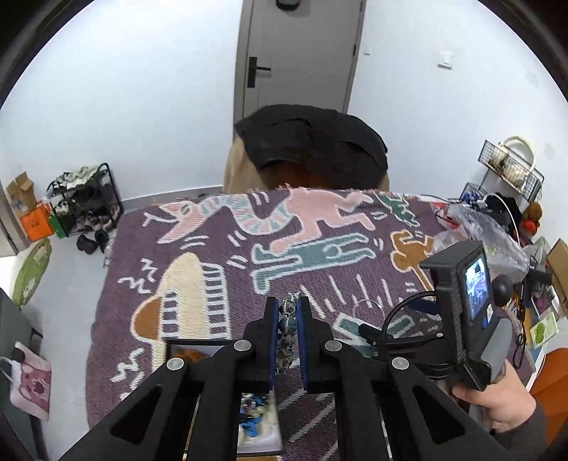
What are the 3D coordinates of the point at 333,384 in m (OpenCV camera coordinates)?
(0.017, 0.048, 0.064)

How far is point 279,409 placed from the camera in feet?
0.618

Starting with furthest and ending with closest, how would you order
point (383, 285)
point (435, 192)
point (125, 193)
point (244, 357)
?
point (125, 193)
point (435, 192)
point (383, 285)
point (244, 357)

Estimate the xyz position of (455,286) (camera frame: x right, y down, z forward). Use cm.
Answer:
(12.4, 2.9, 12.2)

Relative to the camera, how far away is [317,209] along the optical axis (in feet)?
1.442

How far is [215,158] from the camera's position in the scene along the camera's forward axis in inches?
58.86

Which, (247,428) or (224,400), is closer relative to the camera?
(224,400)

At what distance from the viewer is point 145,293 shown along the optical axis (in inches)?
10.41

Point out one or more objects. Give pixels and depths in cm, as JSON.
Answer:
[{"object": "open jewelry box", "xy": [261, 418], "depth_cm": 16.8}, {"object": "patterned purple cloth", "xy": [220, 248], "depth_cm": 34.5}, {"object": "black garment", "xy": [312, 142], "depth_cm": 57.6}]

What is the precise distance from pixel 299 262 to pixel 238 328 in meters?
0.143

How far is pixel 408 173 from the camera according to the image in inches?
41.01

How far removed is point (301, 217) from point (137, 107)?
147.9 cm

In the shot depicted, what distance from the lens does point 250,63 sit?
1.039m

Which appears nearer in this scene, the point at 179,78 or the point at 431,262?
the point at 431,262

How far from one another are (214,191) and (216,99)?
74.8 cm

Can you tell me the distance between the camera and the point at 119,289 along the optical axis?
255mm

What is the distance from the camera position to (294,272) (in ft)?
1.076

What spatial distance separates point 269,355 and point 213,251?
28.9 centimetres
